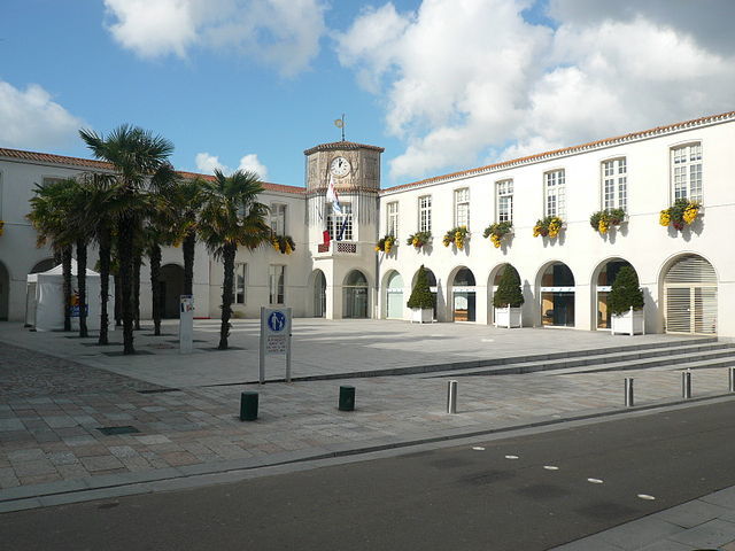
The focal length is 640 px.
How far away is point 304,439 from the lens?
8359mm

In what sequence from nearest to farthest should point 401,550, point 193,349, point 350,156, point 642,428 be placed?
point 401,550
point 642,428
point 193,349
point 350,156

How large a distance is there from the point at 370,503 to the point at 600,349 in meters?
14.9

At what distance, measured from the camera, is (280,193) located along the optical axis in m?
39.0

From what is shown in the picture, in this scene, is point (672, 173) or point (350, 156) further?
point (350, 156)

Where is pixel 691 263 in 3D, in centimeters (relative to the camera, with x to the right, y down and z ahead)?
(1250, -46, 2481)

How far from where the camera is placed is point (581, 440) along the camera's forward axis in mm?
8734

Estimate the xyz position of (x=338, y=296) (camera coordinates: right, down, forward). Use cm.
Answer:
(-173, 126, 3812)

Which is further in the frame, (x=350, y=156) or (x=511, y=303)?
(x=350, y=156)

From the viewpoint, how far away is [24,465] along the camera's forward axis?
6742mm

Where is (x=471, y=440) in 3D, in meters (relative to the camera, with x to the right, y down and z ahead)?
(1.41, 2.24, 8.76)

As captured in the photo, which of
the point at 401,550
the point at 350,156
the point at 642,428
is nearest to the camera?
the point at 401,550

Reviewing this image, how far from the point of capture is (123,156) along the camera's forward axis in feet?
56.1

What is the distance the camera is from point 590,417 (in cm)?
1059

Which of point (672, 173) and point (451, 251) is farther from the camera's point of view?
point (451, 251)

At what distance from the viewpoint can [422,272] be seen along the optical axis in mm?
34438

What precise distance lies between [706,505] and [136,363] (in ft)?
43.6

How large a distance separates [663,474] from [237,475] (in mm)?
4523

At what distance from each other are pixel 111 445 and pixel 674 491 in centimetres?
619

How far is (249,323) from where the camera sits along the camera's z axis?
110ft

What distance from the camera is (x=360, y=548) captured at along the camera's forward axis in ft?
15.6

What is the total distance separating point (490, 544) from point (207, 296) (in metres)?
33.9

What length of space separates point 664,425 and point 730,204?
16.5 meters
